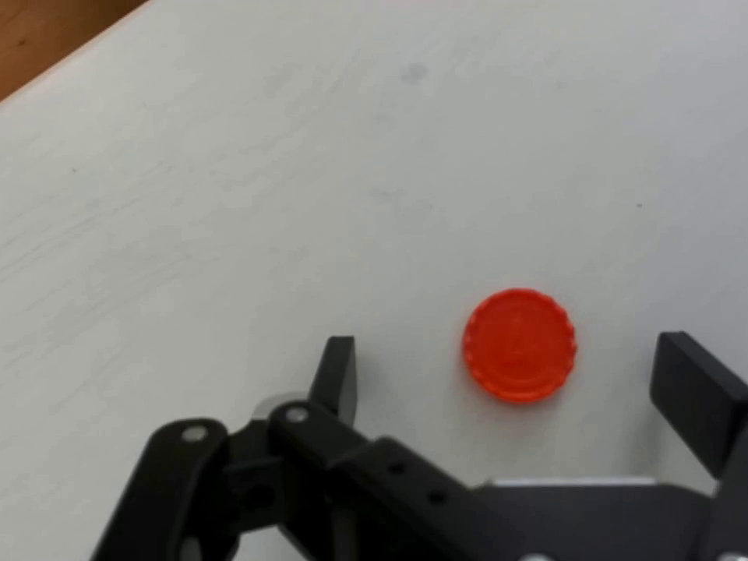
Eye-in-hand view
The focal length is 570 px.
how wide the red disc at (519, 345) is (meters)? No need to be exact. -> Somewhere near 0.03 m.
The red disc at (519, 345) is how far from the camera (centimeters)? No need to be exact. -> Roughly 16 cm from the viewpoint.
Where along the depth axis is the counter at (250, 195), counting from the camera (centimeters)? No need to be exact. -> 16 cm, roughly.
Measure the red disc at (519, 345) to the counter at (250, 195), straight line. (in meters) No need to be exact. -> It's about 0.09 m.
